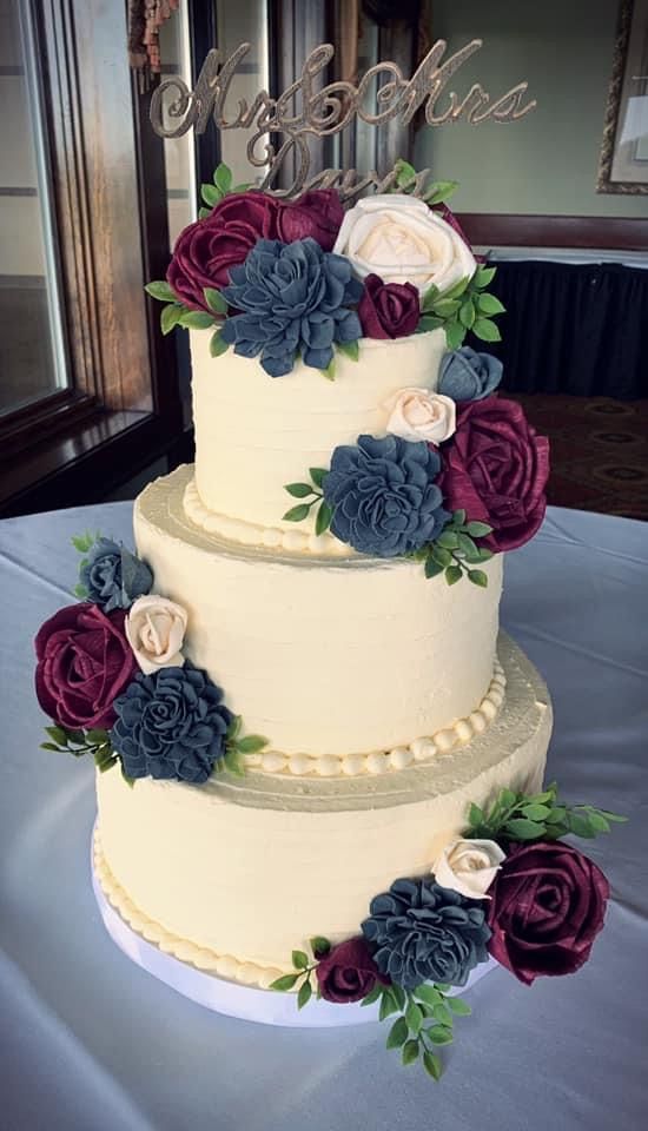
The flower cluster on top tier near (323, 275) length?
20.9 centimeters end to end.
Camera distance of the middle cake tier near (322, 634)?
Approximately 84.7 centimeters.
Which is bigger, really: the leaf sprig near (537, 818) or the bottom cake tier near (299, 840)?
In real life, the bottom cake tier.
